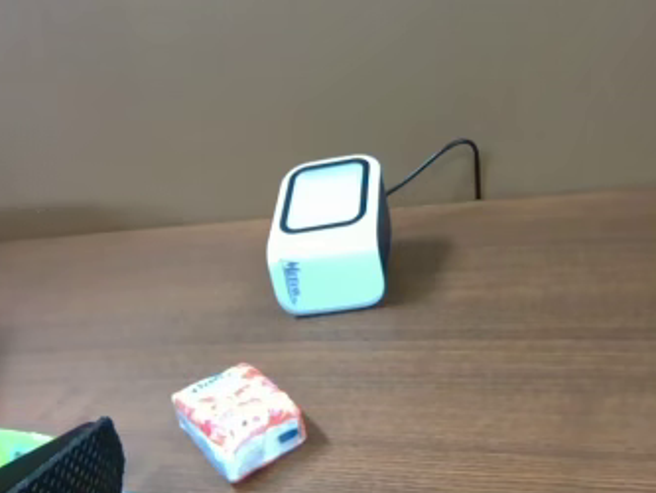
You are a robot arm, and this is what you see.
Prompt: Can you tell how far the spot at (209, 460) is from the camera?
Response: around 389 mm

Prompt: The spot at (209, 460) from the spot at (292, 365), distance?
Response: around 94 mm

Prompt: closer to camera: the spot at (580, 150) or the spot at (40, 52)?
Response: the spot at (580, 150)

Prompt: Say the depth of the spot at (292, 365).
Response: around 463 mm

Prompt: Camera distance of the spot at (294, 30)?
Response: around 612 mm

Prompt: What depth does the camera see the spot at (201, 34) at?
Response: around 651 mm

